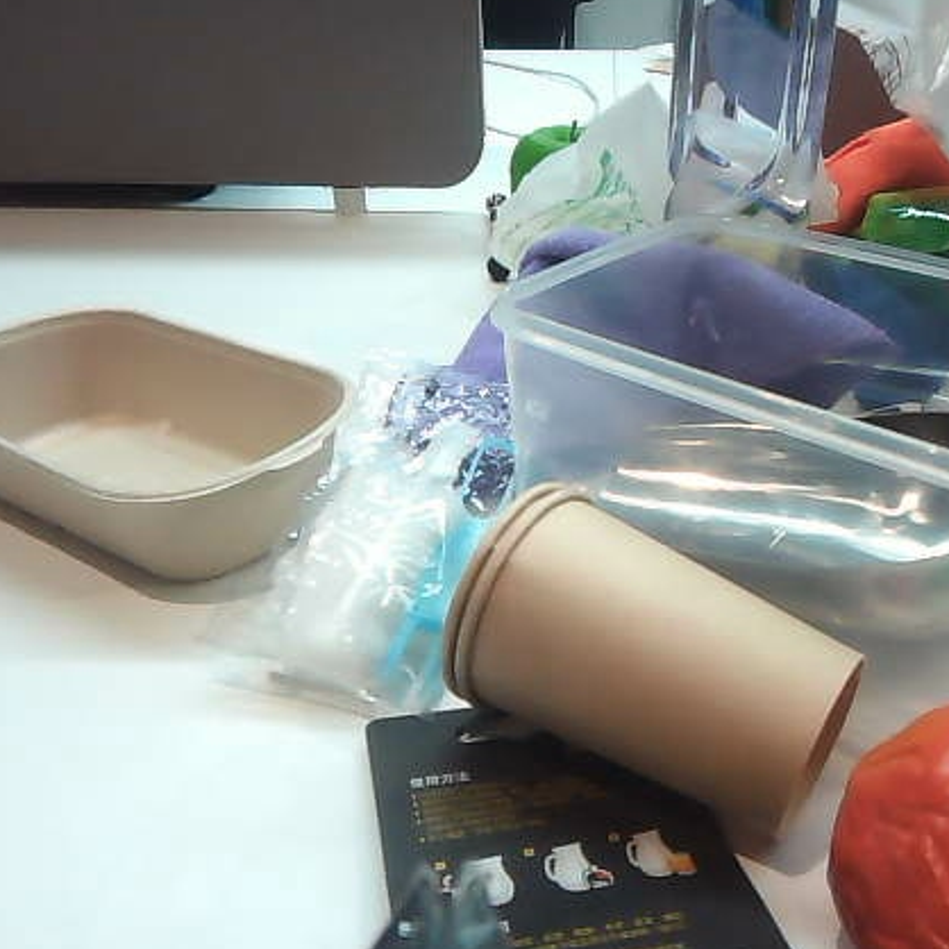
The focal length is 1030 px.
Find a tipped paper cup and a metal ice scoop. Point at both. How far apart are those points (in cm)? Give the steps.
Tipped paper cup: pixel (659, 654), depth: about 26.0 cm
Metal ice scoop: pixel (832, 521), depth: about 28.5 cm
Offset across the image: about 6.0 cm
Depth offset = 28.5 - 26.0 = 2.5 cm
Straight-line distance = sqrt(offset across the image^2 + depth offset^2) = sqrt(6.0^2 + 2.5^2) = 6.5 cm
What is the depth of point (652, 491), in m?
0.315
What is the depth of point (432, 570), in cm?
32.9
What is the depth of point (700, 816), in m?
0.283
